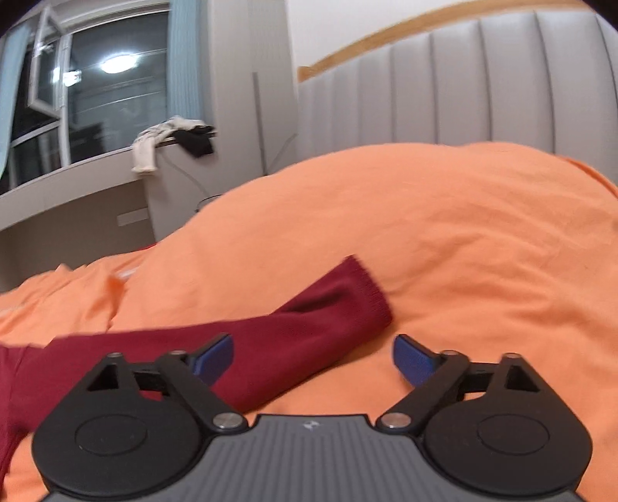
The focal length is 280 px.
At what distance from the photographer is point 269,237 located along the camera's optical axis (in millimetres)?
256

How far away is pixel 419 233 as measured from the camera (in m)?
0.187

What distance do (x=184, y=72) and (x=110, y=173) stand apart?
969 millimetres

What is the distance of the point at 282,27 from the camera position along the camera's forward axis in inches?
53.58

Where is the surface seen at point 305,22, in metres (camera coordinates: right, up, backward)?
(-0.043, 1.463, -1.227)

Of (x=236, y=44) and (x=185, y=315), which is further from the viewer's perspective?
(x=236, y=44)

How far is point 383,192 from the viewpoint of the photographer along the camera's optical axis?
0.225 m

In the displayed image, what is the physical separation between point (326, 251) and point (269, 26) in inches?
75.89

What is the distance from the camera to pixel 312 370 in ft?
0.546

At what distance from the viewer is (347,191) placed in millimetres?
247

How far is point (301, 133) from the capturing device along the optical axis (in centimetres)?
117.6

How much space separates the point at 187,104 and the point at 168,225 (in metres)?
0.947

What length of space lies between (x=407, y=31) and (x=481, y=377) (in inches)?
36.15

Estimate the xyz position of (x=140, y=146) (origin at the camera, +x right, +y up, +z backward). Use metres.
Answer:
(-0.940, 0.671, -1.245)

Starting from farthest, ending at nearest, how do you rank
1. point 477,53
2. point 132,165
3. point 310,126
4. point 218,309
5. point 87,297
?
point 132,165 → point 310,126 → point 477,53 → point 87,297 → point 218,309

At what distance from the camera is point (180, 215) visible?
4.934 ft

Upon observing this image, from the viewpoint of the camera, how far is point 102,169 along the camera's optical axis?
3.984 feet

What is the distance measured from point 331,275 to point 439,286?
0.072 meters

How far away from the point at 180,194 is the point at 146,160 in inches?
11.26

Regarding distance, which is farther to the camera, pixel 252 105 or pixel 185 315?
pixel 252 105

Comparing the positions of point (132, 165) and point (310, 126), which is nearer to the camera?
point (310, 126)

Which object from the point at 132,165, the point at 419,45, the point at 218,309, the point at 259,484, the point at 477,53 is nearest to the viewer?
the point at 259,484

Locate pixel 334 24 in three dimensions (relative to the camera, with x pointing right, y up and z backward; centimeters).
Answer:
(10.8, 124.0, -104.6)
